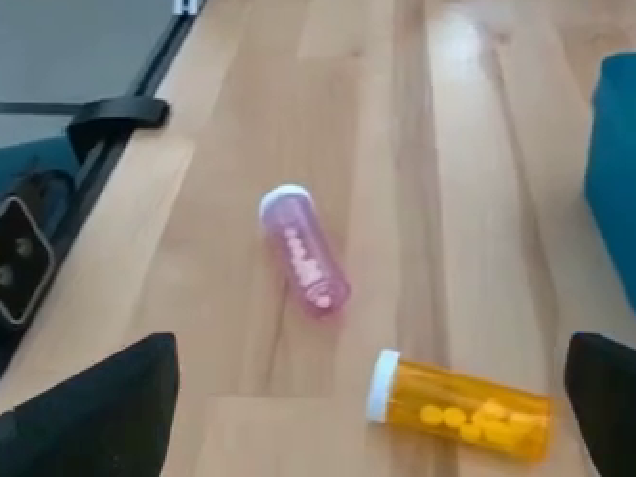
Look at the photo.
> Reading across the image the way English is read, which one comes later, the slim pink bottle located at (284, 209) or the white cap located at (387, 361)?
the white cap
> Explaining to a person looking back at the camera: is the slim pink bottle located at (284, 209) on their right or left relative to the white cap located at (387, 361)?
right
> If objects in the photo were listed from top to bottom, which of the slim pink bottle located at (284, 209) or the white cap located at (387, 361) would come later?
the white cap
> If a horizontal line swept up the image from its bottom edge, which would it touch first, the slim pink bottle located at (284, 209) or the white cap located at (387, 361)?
the white cap
